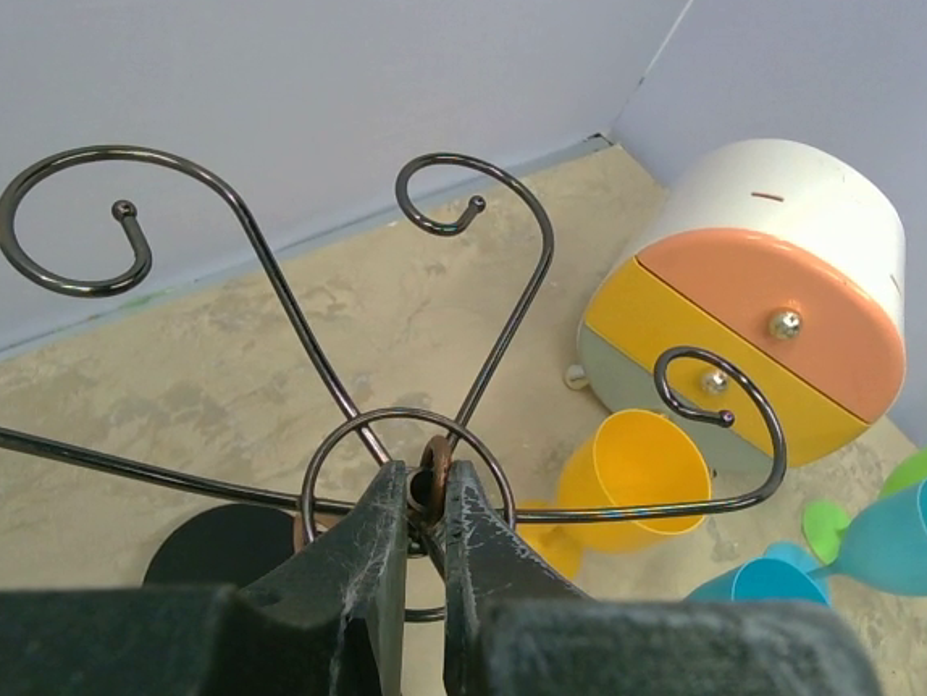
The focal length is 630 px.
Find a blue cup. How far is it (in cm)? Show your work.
Position in the image: (906, 545)
Opposite edges: (895, 493), (895, 593)
Size in pixels = 593 - 493 = 100 px
Physical size ~ 7.9 cm
Depth = focal length * physical size / size in pixels = 630 * 7.9 / 100 = 49.8 cm
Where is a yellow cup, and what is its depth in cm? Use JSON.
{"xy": [638, 461], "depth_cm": 44.3}
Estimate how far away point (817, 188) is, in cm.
47.8
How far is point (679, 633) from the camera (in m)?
0.03
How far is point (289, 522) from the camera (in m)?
0.45
